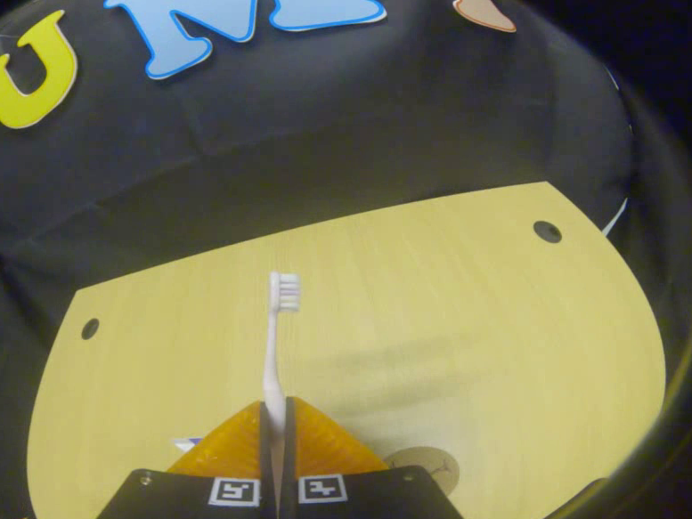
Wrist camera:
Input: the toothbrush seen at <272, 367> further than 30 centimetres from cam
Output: nope
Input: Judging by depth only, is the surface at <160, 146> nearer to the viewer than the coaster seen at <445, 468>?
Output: nope
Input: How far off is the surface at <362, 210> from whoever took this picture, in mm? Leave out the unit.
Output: 529
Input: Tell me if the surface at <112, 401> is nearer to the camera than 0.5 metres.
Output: yep
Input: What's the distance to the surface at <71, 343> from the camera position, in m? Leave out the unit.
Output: 0.343
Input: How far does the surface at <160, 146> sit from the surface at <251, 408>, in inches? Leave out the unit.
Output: 16.7
